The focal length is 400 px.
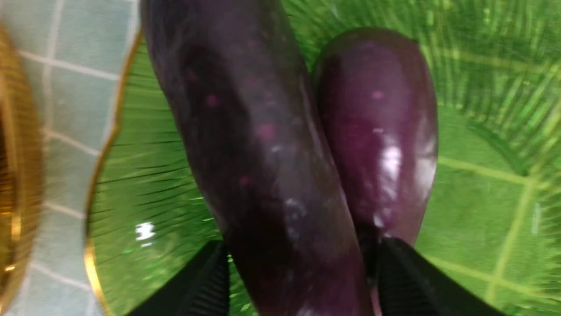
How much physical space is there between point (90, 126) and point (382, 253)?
0.160 metres

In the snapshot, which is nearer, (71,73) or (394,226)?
(394,226)

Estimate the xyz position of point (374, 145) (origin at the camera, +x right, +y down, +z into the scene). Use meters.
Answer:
(0.025, -0.006, 0.116)

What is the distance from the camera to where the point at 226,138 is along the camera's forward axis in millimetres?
97

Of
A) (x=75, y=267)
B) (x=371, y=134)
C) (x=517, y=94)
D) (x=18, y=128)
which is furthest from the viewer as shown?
(x=75, y=267)

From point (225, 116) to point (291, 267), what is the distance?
4.1cm

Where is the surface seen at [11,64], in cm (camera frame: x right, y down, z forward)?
(-13.0, -4.7, 18.7)

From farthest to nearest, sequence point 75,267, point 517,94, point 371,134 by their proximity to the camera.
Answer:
point 75,267, point 517,94, point 371,134

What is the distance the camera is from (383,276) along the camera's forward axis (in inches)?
4.30

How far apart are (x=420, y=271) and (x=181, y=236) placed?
0.120 meters

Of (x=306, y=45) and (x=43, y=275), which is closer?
(x=306, y=45)

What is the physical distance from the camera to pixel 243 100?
9.3 cm

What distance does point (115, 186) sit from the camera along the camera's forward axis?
0.178m

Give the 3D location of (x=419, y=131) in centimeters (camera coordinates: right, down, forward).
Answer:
(3.9, -1.0, 12.0)

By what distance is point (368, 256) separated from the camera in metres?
0.120

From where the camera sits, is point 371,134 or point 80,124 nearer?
point 371,134

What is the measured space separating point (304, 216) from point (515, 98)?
10.2 centimetres

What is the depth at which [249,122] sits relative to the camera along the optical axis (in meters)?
0.094

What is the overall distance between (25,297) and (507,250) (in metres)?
0.239

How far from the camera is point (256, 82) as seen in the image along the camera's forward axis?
0.308 ft

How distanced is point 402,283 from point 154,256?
12.2cm

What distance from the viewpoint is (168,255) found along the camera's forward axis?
18.1 cm

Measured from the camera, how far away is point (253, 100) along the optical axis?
9.3cm
